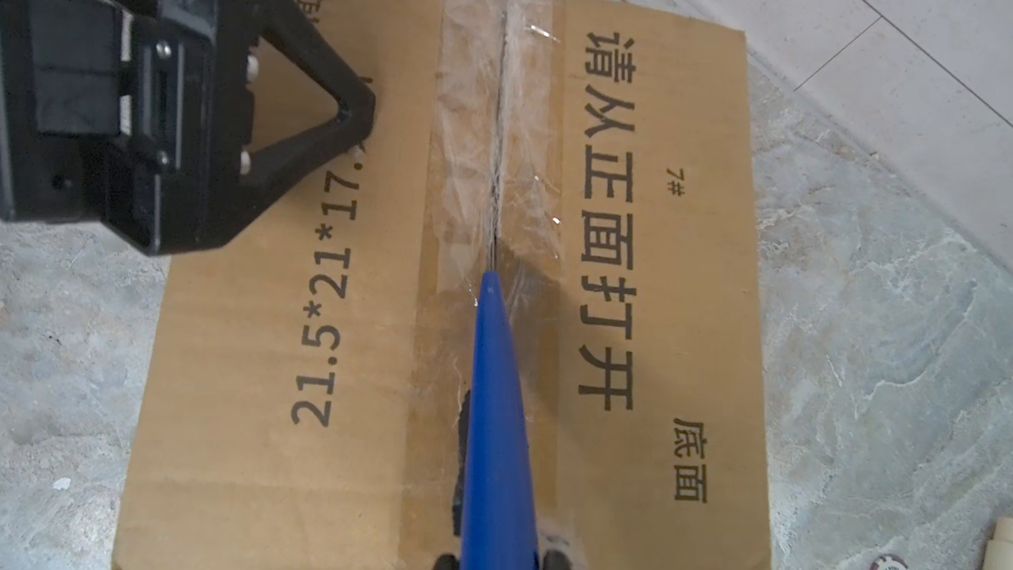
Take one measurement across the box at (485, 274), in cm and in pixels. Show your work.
Physical size: about 20.1 cm
Edges: (173, 261), (757, 287)
Size in pixels = sqrt((757 - 173)^2 + (287 - 261)^2) = 585 px
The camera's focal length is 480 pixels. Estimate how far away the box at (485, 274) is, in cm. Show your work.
Depth = focal length * physical size / size in pixels = 480 * 20.1 / 585 = 16.5 cm
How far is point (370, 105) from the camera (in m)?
0.163
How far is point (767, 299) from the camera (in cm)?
40.6
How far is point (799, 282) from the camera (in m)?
0.415
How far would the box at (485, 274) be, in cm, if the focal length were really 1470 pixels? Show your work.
Depth = focal length * physical size / size in pixels = 1470 * 20.1 / 585 = 50.5 cm
